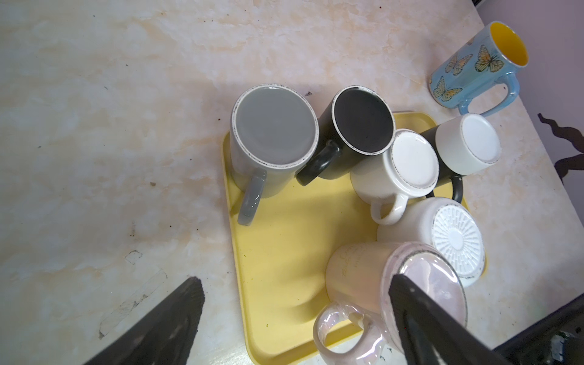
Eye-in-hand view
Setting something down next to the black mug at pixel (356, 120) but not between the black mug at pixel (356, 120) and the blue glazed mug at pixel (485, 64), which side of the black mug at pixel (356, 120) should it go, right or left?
Left
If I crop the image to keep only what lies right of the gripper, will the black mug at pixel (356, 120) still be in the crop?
Yes
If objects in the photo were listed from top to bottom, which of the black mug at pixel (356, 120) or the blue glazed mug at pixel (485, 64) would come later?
The black mug
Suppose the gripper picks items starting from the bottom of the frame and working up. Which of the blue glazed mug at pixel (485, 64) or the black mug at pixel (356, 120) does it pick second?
The blue glazed mug
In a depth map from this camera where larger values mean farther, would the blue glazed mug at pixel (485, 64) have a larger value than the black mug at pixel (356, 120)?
Yes
